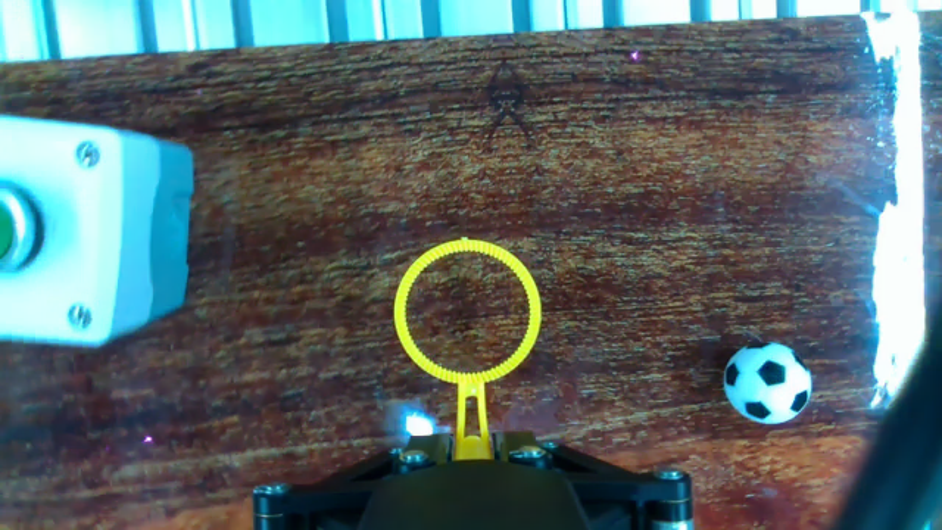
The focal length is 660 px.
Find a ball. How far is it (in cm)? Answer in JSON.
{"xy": [766, 384], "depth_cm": 28.3}
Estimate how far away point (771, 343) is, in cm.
29.4
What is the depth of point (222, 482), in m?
0.300
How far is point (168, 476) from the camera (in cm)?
29.8
